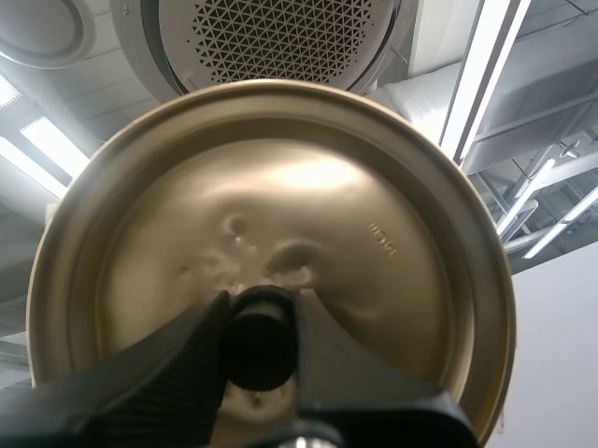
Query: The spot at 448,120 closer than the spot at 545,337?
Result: No.
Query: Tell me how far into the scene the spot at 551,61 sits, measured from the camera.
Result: 2.08 meters.
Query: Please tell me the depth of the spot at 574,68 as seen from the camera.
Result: 2.05 meters.
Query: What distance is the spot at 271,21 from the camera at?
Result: 0.38 meters.
